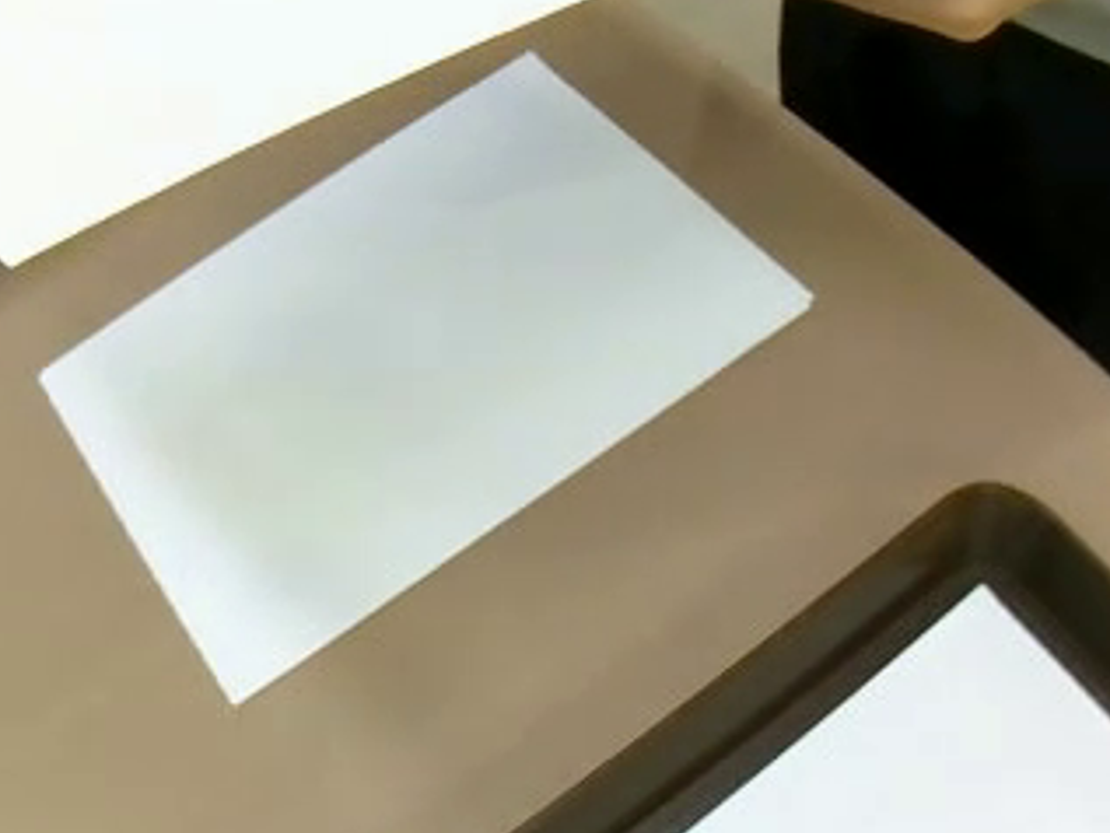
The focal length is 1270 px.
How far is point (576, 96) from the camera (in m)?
0.597
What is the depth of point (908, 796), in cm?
42.1
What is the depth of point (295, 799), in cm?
47.4
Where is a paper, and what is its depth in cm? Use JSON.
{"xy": [498, 292], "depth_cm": 55.4}
